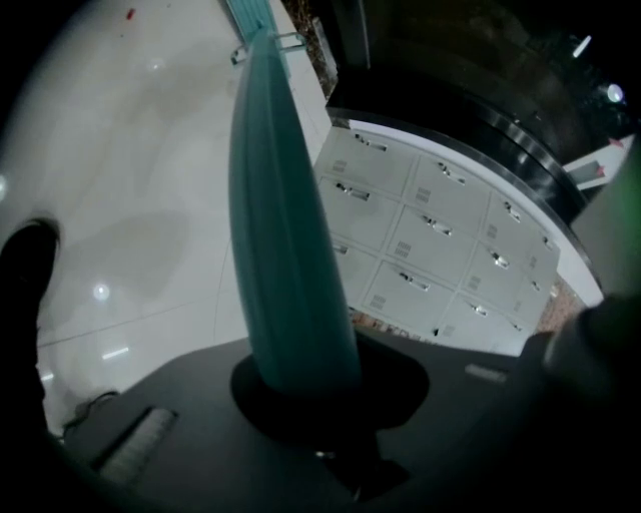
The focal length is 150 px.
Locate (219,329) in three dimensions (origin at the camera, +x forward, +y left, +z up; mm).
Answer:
(499, 403, -298)

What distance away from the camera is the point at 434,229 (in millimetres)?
568

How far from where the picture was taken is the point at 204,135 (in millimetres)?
237

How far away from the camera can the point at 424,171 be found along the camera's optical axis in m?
0.558

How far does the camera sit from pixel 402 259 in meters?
0.614

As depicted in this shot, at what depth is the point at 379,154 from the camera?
23.85 inches

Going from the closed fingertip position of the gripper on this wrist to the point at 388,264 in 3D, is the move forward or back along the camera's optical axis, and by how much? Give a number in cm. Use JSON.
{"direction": "forward", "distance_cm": 52.2}

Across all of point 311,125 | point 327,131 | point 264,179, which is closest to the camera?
point 264,179

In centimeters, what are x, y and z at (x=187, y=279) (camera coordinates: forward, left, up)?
(32.9, 36.1, -6.7)

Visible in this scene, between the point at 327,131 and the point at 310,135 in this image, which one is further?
the point at 327,131

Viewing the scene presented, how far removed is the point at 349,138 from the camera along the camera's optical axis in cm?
63.5

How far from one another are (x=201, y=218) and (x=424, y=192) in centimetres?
82.1

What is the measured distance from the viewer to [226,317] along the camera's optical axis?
0.525m

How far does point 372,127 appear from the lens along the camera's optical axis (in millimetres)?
571

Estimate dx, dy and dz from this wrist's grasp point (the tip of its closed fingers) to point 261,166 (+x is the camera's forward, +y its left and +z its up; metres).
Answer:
(-0.046, 0.036, 0.096)

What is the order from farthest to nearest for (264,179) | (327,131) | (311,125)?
(327,131) > (311,125) > (264,179)

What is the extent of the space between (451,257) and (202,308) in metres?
0.989

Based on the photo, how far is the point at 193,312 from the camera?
36.8cm

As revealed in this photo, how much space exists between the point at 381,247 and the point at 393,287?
0.606ft

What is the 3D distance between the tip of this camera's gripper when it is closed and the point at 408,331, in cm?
72.7

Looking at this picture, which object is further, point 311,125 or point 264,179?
point 311,125

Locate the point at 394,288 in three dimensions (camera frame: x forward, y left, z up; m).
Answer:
(0.631, -0.327, -0.152)

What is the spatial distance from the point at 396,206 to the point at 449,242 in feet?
0.959

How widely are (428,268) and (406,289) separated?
13.6 cm

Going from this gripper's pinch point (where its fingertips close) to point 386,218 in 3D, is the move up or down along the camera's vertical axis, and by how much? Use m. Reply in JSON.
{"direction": "up", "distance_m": 0.208}

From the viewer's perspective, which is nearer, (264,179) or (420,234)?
(264,179)

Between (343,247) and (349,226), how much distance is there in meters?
0.099
